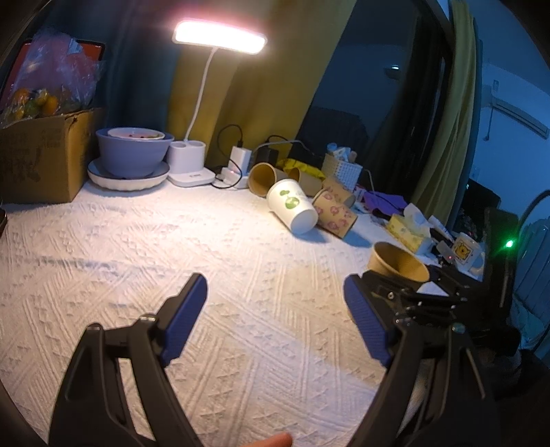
Tell me how far into the scene the spot at pixel (x=141, y=103) sits, measured from the camera. Use a full sentence.
Along the camera's viewing axis, the spot at pixel (x=141, y=103) is 33.3 cm out.

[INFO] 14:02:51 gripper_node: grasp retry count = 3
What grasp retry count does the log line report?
The log line reports a grasp retry count of 3.

What is the depth value of the spot at pixel (x=243, y=131)? Use a full sentence.
The spot at pixel (x=243, y=131) appears at a camera distance of 49.3 cm.

What's nearer the camera in this picture, the spot at pixel (x=408, y=285) or the spot at pixel (x=370, y=315)? Use a full sentence.
Looking at the spot at pixel (x=408, y=285) and the spot at pixel (x=370, y=315), the camera sits closer to the spot at pixel (x=370, y=315).

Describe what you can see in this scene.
A table with a patterned pale covering stands in a dim room, lit by a desk lamp at the back. A cardboard box, a bowl and several paper cups lie on or around it, with curtains behind. Black gripper fingers show at the bottom, and another dark robotic gripper on the right is by a brown cup.

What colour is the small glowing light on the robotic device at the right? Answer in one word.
Green

Camera distance of the worktop at (x=172, y=240)? Use a full sentence.
From the look of it, the worktop at (x=172, y=240) is 23.7 cm from the camera.

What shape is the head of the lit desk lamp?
The lamp's head is a long, narrow bar with rounded ends.

